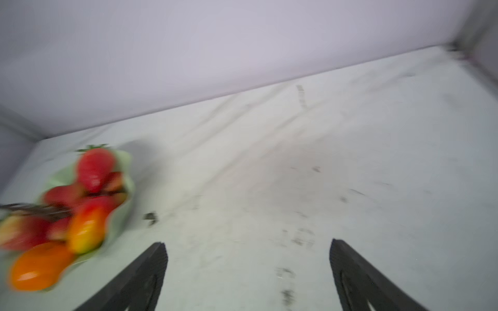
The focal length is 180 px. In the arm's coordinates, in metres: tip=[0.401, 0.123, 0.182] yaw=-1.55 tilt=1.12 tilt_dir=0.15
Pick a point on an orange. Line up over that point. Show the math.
Orange: at (42, 257)
Spot straight below the gripper: (277, 272)
Error right in the image ≈ -0.308 m
Error up in the image ≈ 0.017 m
Image right, in the arm's axes = (cos(yaw), sin(yaw)) = (cos(-1.55), sin(-1.55)) = (0.021, -1.000)
Image up, in the arm's axes = (-sin(yaw), cos(yaw)) = (1.000, 0.021)
Move = error right * image right + error up * image up = -0.308 * (0.021, -1.000) + 0.017 * (1.000, 0.021) = (0.011, 0.308) m
New position = tip + move = (0.401, 0.123) + (0.011, 0.308) = (0.412, 0.431) m
Distance to move = sqrt(0.011^2 + 0.308^2) = 0.308 m
Lined up already (within 0.02 m)? 0.308 >= 0.02, so no
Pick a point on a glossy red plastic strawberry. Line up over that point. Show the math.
Glossy red plastic strawberry: at (97, 160)
Spot straight below the gripper: (277, 272)
Error right in the image ≈ -0.285 m
Error up in the image ≈ 0.154 m
Image right, in the arm's axes = (cos(yaw), sin(yaw)) = (cos(-1.55), sin(-1.55)) = (0.021, -1.000)
Image up, in the arm's axes = (-sin(yaw), cos(yaw)) = (1.000, 0.021)
Move = error right * image right + error up * image up = -0.285 * (0.021, -1.000) + 0.154 * (1.000, 0.021) = (0.148, 0.288) m
New position = tip + move = (0.401, 0.123) + (0.148, 0.288) = (0.549, 0.411) m
Distance to move = sqrt(0.148^2 + 0.288^2) = 0.324 m
Lined up already (within 0.02 m)? 0.324 >= 0.02, so no
